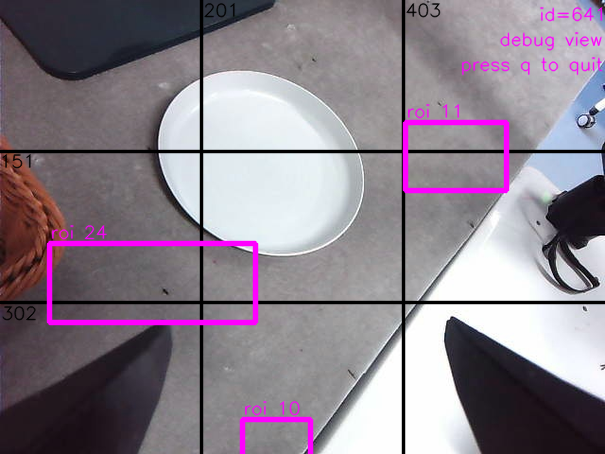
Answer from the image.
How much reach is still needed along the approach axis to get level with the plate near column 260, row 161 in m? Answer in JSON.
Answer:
{"value_m": 0.283}
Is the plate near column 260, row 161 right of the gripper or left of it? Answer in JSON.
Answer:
{"value": "left"}
